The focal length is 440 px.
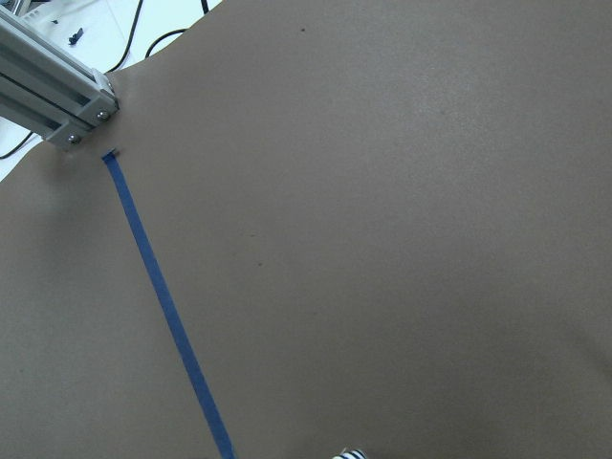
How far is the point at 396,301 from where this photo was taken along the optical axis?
0.26m

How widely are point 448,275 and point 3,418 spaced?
13.67 inches

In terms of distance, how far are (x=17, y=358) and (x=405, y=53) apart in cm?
37.2

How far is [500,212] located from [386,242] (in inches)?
2.59

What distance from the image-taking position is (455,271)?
0.25m

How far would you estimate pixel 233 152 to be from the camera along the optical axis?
0.32 meters

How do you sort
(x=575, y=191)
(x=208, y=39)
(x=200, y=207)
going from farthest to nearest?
(x=208, y=39) → (x=200, y=207) → (x=575, y=191)

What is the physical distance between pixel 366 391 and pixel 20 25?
326mm

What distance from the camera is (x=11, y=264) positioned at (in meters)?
0.38

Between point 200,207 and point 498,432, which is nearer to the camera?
point 498,432

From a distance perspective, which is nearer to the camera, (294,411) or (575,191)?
(575,191)

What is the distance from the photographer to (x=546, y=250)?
9.32 inches

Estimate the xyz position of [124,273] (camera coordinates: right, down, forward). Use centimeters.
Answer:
(-13.7, 3.4, 33.1)

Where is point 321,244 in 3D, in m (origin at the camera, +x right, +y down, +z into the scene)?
(0.009, 0.010, 0.282)

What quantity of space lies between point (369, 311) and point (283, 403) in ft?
0.25

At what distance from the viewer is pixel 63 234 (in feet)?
1.19

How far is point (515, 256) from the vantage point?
0.791ft

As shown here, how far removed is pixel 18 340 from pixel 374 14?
1.213 feet

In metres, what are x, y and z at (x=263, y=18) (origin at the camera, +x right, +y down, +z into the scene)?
(-0.034, -0.164, 0.346)

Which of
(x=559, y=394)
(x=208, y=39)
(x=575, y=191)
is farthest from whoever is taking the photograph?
(x=208, y=39)

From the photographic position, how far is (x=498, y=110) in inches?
10.42

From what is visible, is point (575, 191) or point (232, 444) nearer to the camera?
point (575, 191)

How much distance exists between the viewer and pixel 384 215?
27.3 cm
